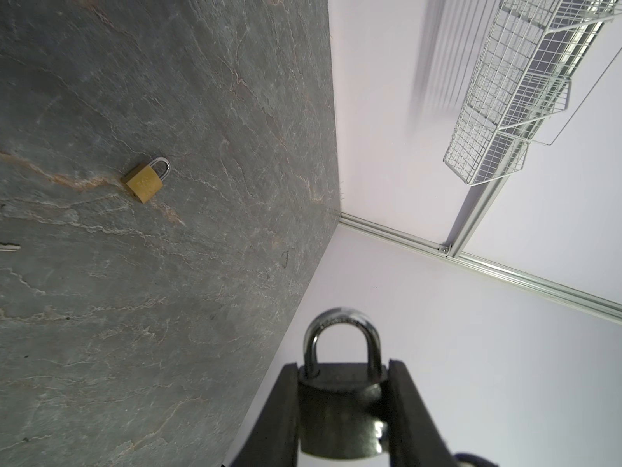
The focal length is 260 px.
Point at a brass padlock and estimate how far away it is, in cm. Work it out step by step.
Location: (341, 401)
Edge pixels: (298, 383), (382, 384)
Span in the image = sqrt((382 - 298)^2 + (384 - 383)^2) = 84 px
Real span: about 2.6 cm
Depth = focal length * real span / span in the image = 260 * 2.6 / 84 = 8.0 cm
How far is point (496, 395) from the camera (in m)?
0.679
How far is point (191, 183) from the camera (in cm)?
28.7
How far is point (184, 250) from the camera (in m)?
0.305
